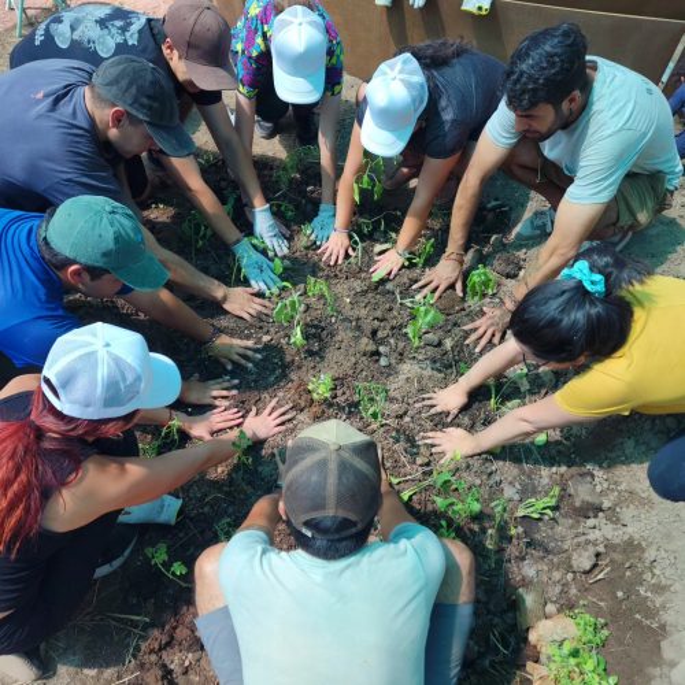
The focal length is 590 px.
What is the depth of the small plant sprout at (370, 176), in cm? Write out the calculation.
Edge pixels: (373, 155), (372, 200)
Actual size ≈ 24.3 cm
Apparent size = √((373 − 372)² + (200 − 155)²) = 45 px
Depth = focal length × actual size / apparent size = 590 × 24.3 / 45 = 318.6 cm
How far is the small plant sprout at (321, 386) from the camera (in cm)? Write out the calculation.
Edge pixels: (322, 373), (322, 402)
Actual size ≈ 12.6 cm
Apparent size = 402 − 373 = 29 px
Depth = focal length × actual size / apparent size = 590 × 12.6 / 29 = 256.3 cm
